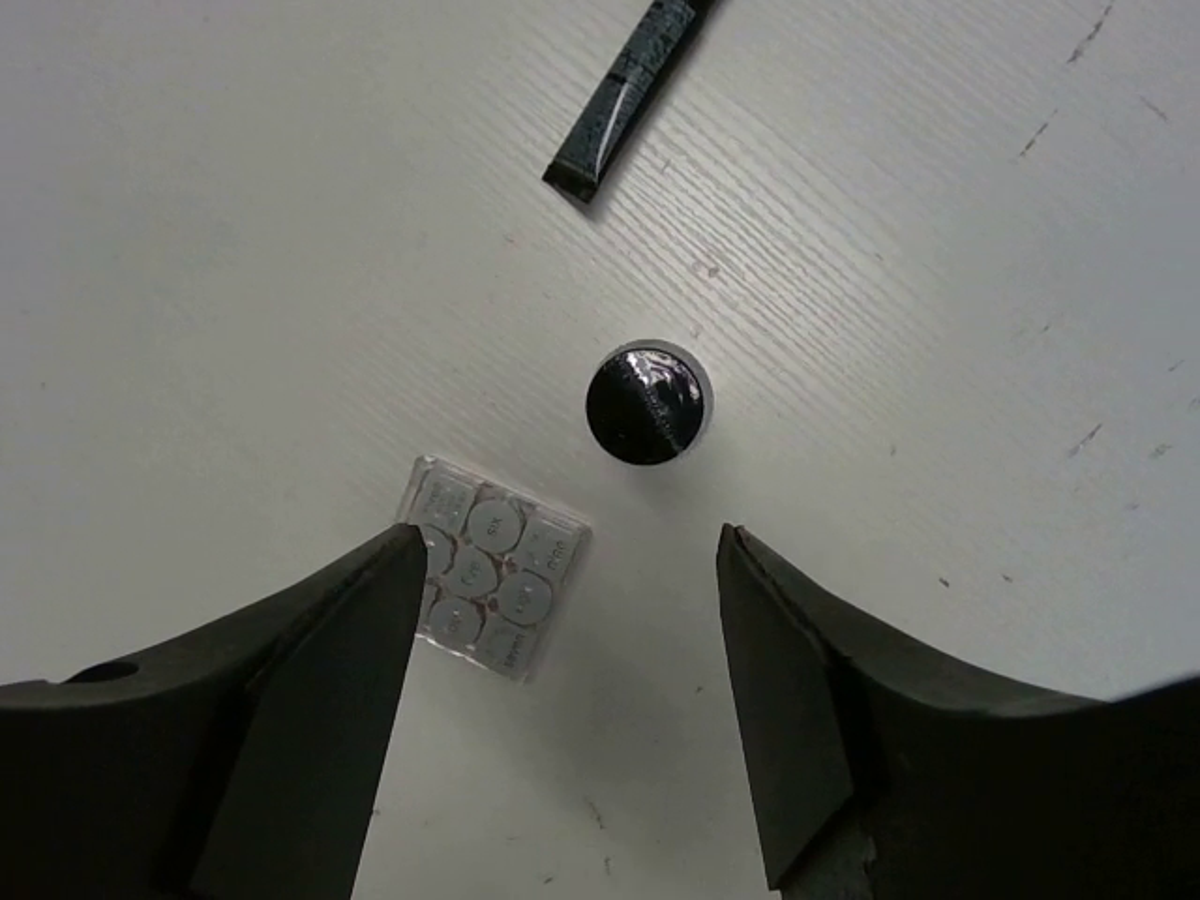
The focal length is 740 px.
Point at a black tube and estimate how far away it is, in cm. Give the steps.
Pixel: (614, 102)
Opposite edges: (606, 77), (647, 103)
Size in the image = √((647 − 606)² + (103 − 77)²) = 49 px
Actual size ≈ 1.6 cm
Distance = focal length × actual size ÷ size in the image = 740 × 1.6 ÷ 49 = 24.2 cm
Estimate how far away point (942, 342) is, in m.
0.255
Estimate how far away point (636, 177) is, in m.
0.262
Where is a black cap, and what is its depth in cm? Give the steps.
Pixel: (647, 394)
Opposite edges: (587, 403), (709, 403)
Size in the image = 709 − 587 = 122 px
Actual size ≈ 3.0 cm
Distance = focal length × actual size ÷ size in the image = 740 × 3.0 ÷ 122 = 18.2 cm
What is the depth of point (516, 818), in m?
0.294
